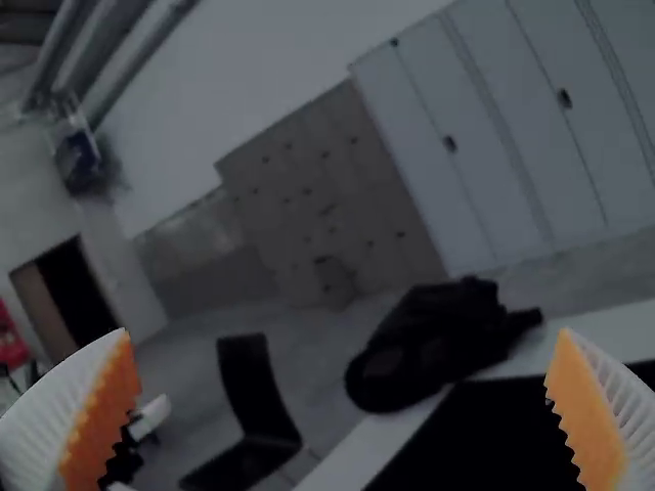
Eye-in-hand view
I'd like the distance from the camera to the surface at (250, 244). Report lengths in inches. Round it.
253 inches
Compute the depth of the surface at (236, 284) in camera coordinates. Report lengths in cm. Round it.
690 centimeters
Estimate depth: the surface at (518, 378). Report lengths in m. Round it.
1.10 meters
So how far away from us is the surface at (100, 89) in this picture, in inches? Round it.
263 inches
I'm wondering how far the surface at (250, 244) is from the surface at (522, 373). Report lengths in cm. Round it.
547 centimeters
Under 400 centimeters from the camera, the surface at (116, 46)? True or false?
false
